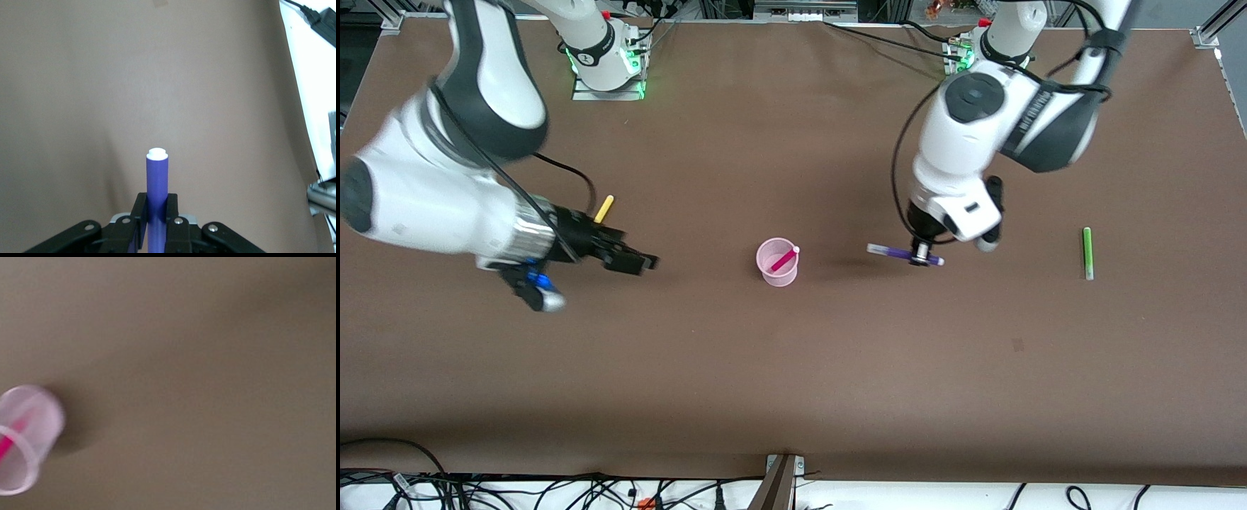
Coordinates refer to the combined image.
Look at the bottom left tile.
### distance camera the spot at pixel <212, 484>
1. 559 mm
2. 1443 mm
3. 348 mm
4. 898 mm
1

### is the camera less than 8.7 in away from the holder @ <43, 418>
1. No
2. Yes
1

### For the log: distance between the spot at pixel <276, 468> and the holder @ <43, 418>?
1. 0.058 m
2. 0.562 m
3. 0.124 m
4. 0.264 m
4

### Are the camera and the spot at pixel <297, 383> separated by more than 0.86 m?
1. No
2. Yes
1

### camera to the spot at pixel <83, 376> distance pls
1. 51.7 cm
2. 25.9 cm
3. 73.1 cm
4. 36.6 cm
1

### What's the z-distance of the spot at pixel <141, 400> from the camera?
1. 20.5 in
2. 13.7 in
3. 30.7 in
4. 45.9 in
1

